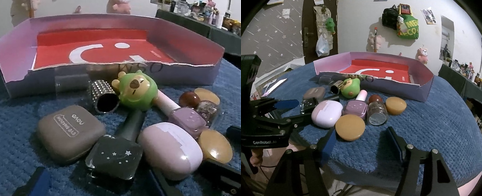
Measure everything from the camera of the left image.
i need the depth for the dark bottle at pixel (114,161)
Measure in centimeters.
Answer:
about 11.0 cm
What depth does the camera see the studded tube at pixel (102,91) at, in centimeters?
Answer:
about 17.4 cm
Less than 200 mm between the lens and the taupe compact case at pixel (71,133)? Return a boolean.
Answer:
true
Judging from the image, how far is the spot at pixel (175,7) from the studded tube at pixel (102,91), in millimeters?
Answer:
about 1688 mm
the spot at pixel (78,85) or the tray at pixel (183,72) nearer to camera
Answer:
the spot at pixel (78,85)
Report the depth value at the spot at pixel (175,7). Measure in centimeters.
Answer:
about 149.4 cm
